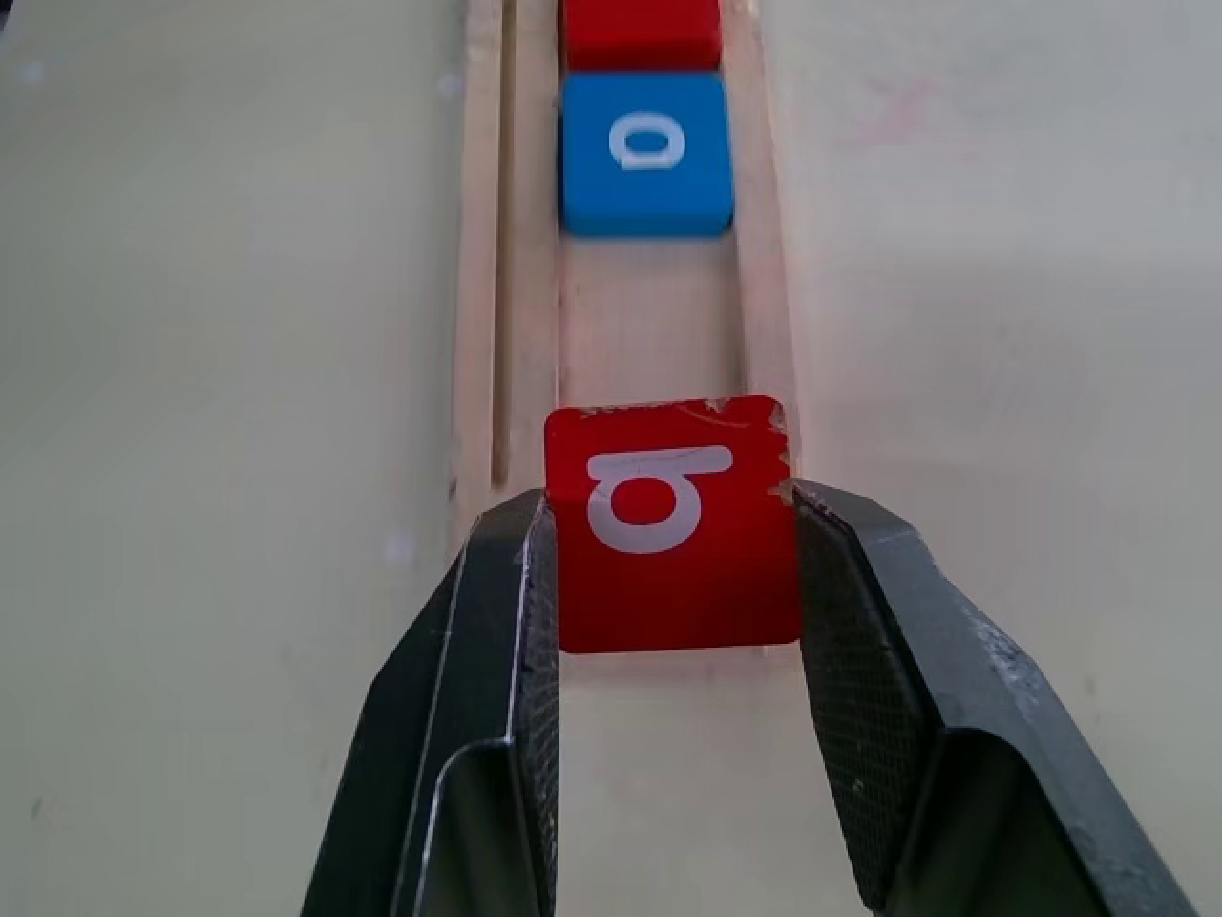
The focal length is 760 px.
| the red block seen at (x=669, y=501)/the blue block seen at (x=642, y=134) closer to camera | red block |
